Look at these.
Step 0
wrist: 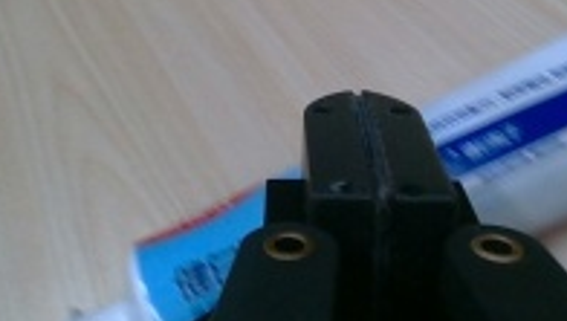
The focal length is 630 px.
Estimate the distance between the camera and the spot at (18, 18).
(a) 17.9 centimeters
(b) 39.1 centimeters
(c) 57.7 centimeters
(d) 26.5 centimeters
(d) 26.5 centimeters
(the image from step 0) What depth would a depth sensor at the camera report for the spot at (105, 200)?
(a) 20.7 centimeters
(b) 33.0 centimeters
(a) 20.7 centimeters
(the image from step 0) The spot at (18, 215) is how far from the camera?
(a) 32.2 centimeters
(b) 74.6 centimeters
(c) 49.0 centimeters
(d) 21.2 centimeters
(d) 21.2 centimeters
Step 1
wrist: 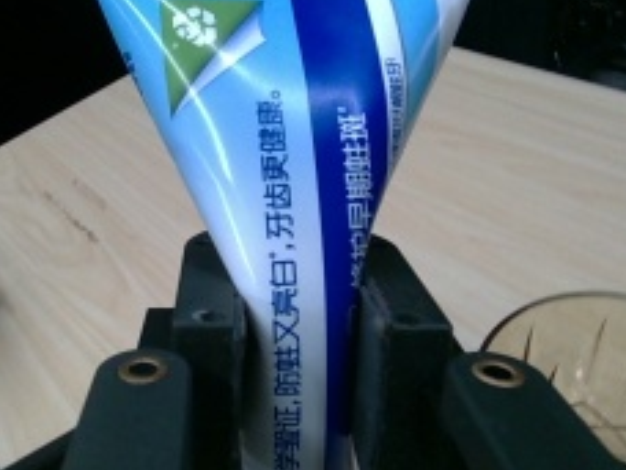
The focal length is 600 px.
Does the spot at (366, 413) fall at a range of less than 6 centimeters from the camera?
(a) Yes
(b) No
(b) No
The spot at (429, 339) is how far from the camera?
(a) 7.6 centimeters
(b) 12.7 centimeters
(a) 7.6 centimeters
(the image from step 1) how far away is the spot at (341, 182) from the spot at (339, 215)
0.4 centimeters
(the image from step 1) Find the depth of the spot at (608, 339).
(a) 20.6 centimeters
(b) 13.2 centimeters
(a) 20.6 centimeters
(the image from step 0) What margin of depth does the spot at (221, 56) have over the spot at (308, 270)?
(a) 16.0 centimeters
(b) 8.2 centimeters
(a) 16.0 centimeters
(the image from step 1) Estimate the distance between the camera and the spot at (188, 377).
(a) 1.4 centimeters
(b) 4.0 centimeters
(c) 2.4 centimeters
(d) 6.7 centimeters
(d) 6.7 centimeters
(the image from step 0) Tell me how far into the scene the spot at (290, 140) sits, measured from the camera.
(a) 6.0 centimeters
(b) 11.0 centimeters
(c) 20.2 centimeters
(c) 20.2 centimeters
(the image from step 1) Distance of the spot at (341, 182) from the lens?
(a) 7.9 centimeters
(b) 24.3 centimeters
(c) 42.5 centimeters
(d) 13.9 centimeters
(a) 7.9 centimeters
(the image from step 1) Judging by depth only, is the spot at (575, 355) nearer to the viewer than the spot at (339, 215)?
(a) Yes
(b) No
(b) No
